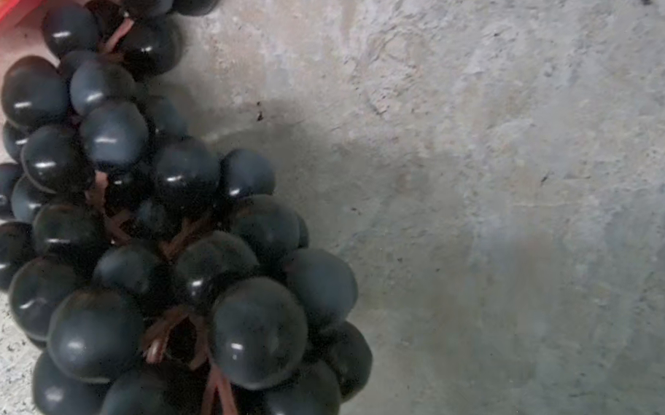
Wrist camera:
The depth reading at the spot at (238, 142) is 0.166 meters.
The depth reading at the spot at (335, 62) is 0.166 meters.
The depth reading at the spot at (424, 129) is 0.160 meters.
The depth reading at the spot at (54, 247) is 0.117 meters.
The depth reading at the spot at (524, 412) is 0.145 meters.
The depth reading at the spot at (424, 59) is 0.163 meters.
